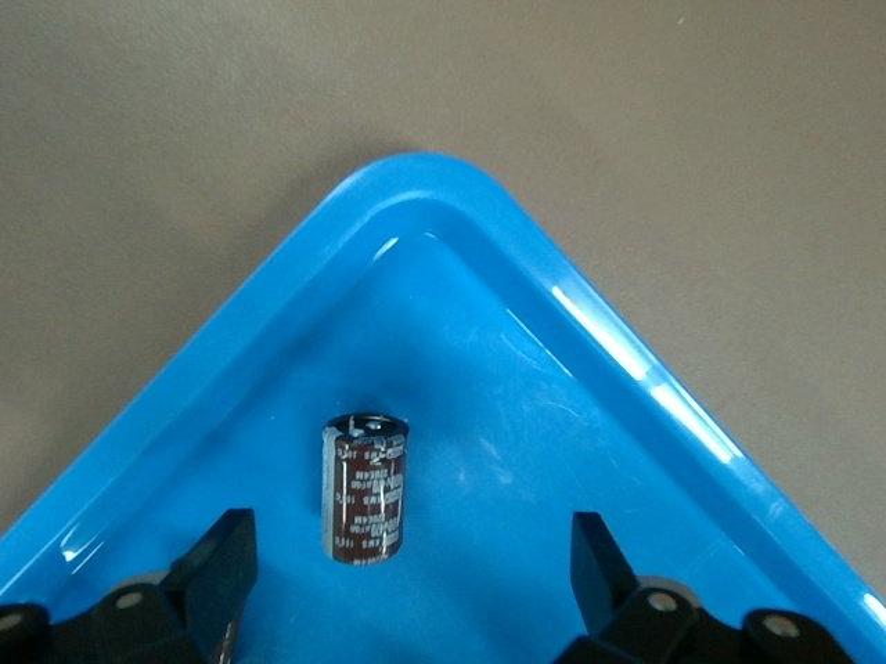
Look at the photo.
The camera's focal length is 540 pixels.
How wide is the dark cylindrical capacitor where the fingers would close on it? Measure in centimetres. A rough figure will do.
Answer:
About 3 cm.
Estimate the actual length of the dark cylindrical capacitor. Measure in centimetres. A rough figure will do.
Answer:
My estimate is 5 cm.
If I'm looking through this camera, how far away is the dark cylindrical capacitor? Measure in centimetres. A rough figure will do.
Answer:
About 18 cm from the camera.
